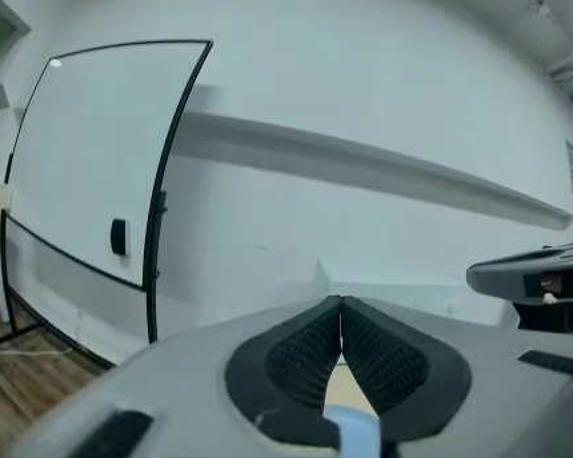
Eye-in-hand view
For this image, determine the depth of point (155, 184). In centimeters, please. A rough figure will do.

60 centimeters

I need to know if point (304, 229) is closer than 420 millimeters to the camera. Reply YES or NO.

NO

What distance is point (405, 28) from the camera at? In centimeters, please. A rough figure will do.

66 centimeters

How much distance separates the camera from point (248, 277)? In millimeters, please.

925 millimeters

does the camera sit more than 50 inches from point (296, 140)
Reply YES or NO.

NO

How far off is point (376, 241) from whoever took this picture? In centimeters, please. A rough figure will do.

89 centimeters

